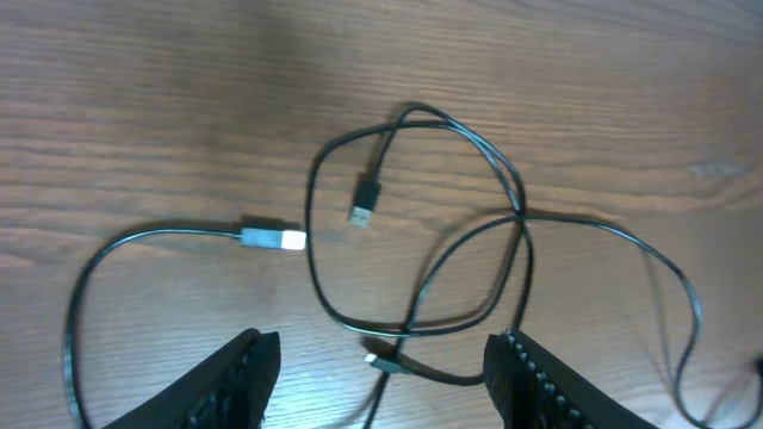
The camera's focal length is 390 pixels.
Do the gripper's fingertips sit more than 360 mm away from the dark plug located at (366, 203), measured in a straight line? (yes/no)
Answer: no
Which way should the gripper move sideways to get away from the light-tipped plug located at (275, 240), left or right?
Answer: right
